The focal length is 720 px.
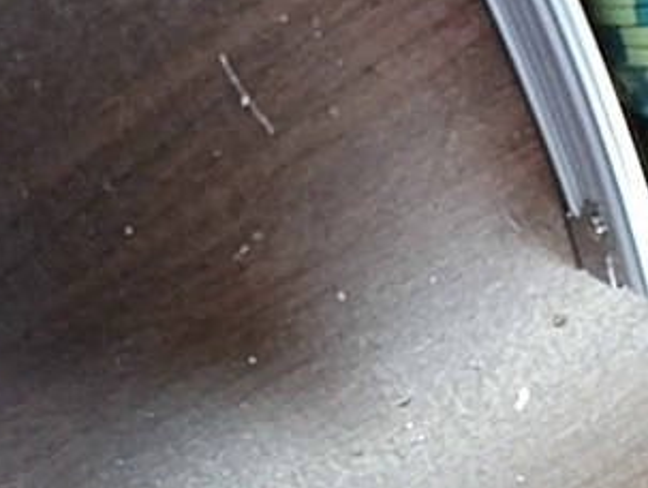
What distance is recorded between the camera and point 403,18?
140mm

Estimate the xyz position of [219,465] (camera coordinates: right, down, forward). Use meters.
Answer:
(-0.022, 0.048, 0.149)

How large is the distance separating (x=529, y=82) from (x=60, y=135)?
94mm

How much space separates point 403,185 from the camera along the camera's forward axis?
0.145 metres

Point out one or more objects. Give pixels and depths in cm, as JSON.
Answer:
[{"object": "counter", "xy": [58, 114], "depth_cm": 13.6}]

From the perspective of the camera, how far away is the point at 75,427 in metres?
0.145

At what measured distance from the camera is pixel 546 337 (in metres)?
0.153

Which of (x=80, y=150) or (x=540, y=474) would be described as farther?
(x=540, y=474)

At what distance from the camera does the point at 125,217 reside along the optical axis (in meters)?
0.140

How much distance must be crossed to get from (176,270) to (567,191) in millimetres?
81

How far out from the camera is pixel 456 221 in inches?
5.79

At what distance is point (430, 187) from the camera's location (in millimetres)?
146

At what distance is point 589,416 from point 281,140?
0.308ft

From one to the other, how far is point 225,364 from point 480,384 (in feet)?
0.180

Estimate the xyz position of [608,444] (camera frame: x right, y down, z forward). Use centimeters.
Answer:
(6.8, 4.7, 15.9)

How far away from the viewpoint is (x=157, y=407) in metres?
0.146
